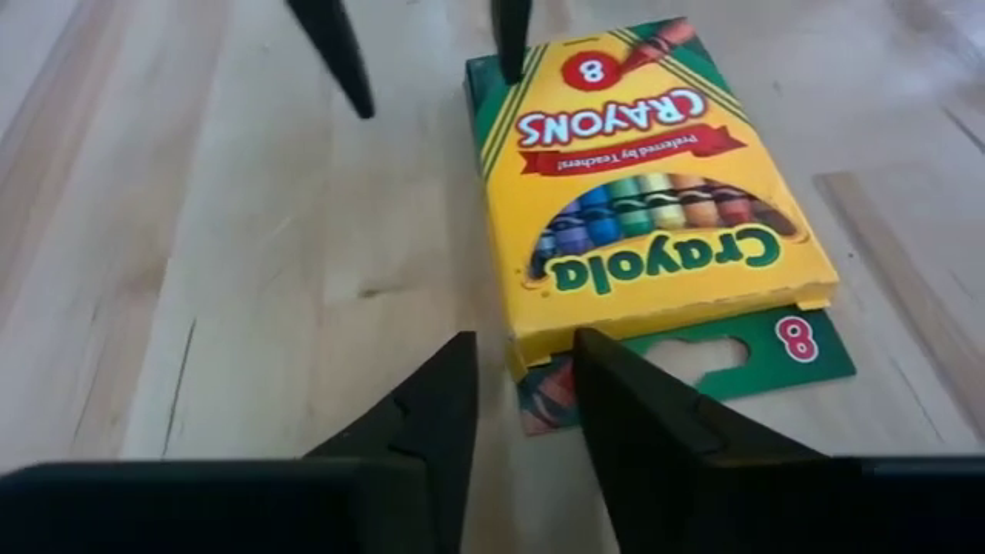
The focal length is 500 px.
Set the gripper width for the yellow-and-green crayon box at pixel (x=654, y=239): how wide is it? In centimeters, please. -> 6.1
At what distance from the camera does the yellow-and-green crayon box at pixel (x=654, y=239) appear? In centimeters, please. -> 10.1
